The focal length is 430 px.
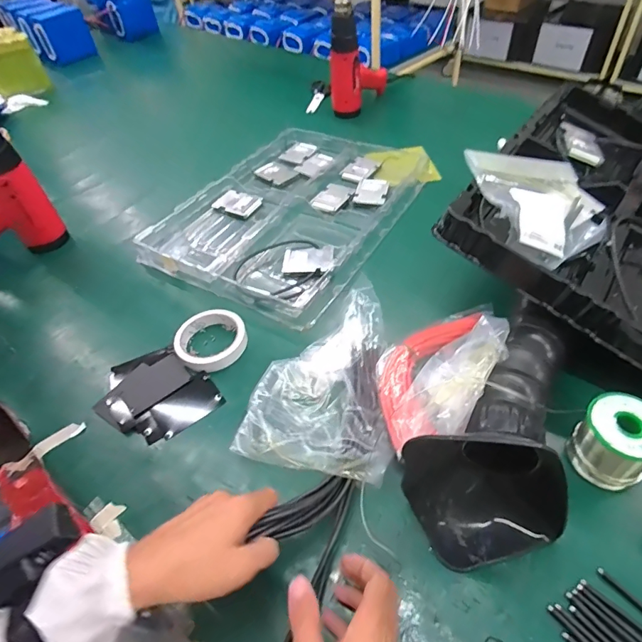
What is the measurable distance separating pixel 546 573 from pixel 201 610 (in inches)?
12.09

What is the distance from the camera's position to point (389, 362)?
524mm

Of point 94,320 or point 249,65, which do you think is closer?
point 94,320

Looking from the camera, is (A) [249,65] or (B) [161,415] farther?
(A) [249,65]

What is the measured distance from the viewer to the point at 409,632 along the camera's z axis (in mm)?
369

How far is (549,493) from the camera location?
37.8 centimetres

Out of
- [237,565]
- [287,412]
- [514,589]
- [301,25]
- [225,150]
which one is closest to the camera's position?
[237,565]

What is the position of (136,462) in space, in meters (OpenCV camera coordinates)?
(-0.205, 0.156, 0.494)

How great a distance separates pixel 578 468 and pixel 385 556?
226 mm

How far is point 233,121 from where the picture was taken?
1.91 m

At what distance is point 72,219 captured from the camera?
32.87 inches

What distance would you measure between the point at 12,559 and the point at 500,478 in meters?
0.40

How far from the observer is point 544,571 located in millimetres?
382

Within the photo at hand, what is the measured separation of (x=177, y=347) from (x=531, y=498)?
45.0cm

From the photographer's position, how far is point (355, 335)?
1.863 ft

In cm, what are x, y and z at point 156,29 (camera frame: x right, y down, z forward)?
(-62.3, -111.2, 161.2)

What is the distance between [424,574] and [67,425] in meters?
0.43

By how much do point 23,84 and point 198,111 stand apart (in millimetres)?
795

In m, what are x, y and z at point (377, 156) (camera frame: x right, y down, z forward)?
(0.119, -0.348, 0.879)

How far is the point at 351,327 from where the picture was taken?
1.884ft

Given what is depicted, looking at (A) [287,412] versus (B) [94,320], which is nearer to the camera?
(A) [287,412]

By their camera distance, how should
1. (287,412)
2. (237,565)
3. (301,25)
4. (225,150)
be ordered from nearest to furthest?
1. (237,565)
2. (287,412)
3. (301,25)
4. (225,150)

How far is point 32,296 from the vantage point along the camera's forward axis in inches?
27.42
